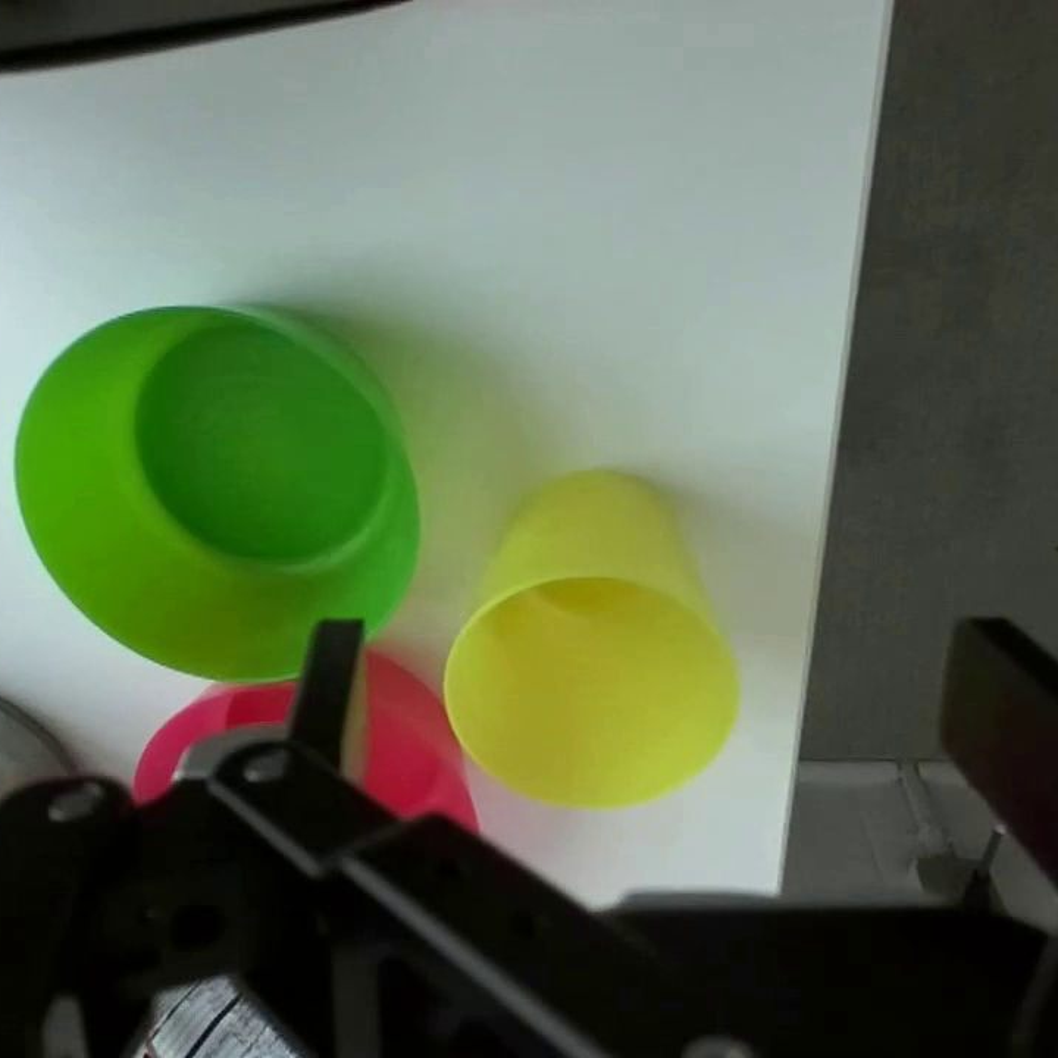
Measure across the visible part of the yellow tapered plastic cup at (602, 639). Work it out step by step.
Physical size ≈ 7.5 cm
Edge pixels: (446, 703), (709, 597)
Size in the image = √((709 - 446)² + (703 - 597)²) = 284 px
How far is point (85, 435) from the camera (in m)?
0.331
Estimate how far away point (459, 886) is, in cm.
8.9
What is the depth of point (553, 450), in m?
0.339
